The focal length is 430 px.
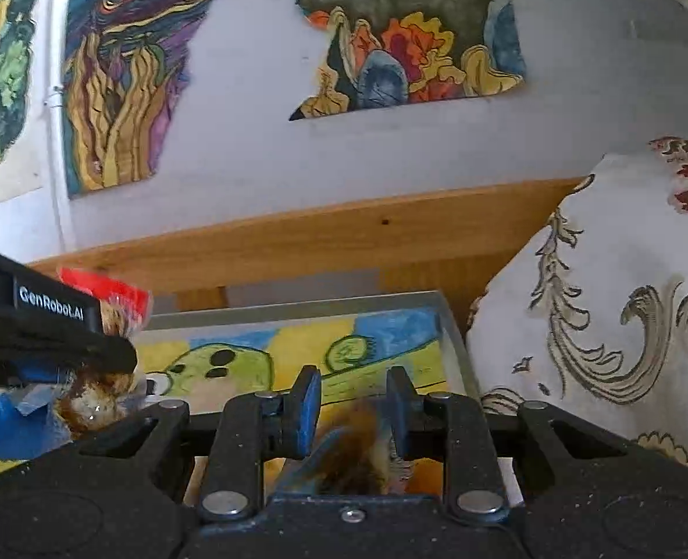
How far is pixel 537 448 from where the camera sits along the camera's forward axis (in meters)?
0.072

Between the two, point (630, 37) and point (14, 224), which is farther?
point (14, 224)

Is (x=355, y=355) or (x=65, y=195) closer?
(x=355, y=355)

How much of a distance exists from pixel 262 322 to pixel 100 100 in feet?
1.092

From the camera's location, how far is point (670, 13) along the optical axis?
0.327 meters

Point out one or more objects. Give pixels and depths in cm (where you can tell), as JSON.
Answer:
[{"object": "blurred orange-brown snack pack", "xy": [355, 459]}, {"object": "tray", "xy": [453, 339], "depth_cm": 28.8}]

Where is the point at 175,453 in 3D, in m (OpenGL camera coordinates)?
(-0.033, -0.034, -0.077)

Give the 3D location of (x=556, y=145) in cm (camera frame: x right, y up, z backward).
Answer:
(21.5, 13.5, -38.7)

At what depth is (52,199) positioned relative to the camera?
1.498 ft

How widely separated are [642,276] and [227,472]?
0.673 feet

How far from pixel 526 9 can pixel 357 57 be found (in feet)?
0.619

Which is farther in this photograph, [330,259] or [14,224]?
[14,224]

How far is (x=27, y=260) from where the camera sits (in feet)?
1.575

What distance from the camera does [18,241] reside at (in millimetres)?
476

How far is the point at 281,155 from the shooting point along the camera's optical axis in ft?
1.382

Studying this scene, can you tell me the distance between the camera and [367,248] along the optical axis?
1.183ft

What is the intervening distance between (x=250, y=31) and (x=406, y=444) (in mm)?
437

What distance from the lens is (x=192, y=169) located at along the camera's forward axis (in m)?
0.433
